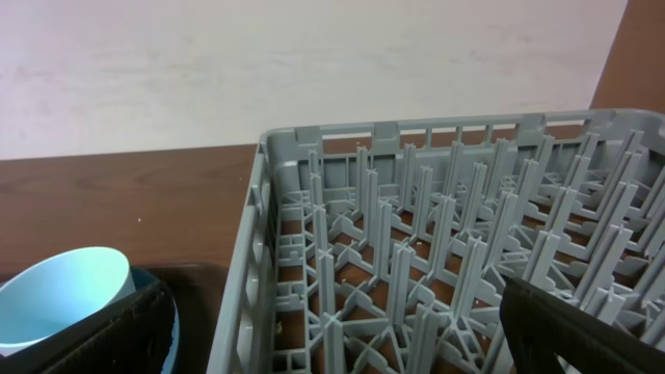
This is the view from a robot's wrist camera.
Is the pale blue cup still farther away than 20 centimetres along the line the tool tip is pointing? Nope
How far should you strafe to line up with the pale blue cup? 18.2 centimetres to the left
